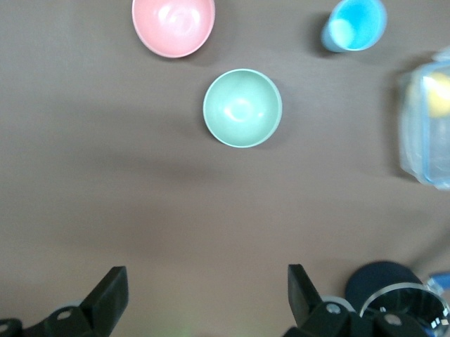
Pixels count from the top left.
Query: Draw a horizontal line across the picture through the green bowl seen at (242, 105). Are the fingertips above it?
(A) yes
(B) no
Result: (B)
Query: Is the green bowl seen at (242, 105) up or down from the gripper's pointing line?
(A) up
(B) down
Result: (A)
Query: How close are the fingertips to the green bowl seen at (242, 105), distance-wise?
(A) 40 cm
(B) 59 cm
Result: (A)
